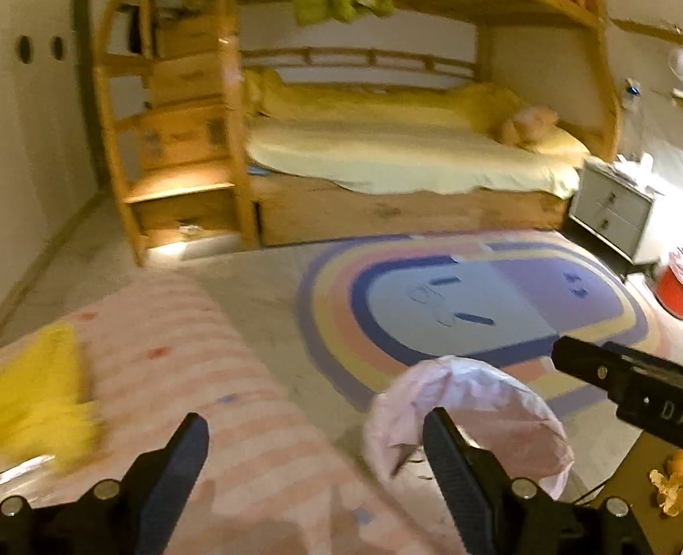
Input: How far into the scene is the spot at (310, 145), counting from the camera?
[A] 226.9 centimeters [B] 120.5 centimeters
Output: B
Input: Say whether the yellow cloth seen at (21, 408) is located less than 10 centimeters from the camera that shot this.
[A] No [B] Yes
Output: A
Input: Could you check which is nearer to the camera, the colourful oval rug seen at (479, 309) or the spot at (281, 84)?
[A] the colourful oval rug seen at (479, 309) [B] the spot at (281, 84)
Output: A
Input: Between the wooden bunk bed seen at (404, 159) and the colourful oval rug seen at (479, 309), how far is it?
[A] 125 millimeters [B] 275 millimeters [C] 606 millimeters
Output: C
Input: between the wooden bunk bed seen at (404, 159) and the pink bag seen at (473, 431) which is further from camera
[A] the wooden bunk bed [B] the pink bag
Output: A
